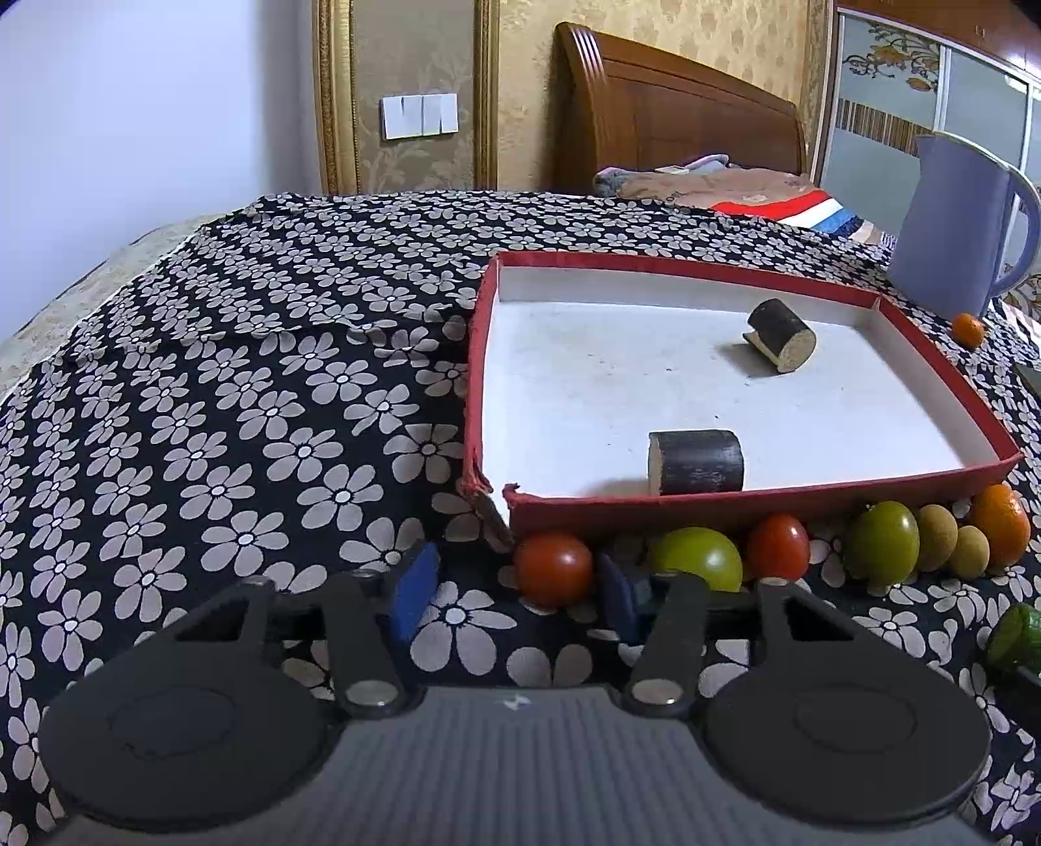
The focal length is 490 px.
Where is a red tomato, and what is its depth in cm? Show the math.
Position in the image: (552, 567)
Opposite edges: (551, 532), (556, 609)
Apparent span = √((556 − 551)² + (609 − 532)²) = 77 px
Physical span ≈ 2.5 cm
Depth = focal length × physical span / apparent span = 490 × 2.5 / 77 = 15.9 cm
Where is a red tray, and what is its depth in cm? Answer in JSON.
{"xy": [715, 515], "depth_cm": 15.7}
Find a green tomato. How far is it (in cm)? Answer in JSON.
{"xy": [695, 560], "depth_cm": 14.0}
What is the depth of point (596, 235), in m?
0.45
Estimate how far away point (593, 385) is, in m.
0.25
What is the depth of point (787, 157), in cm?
181.9
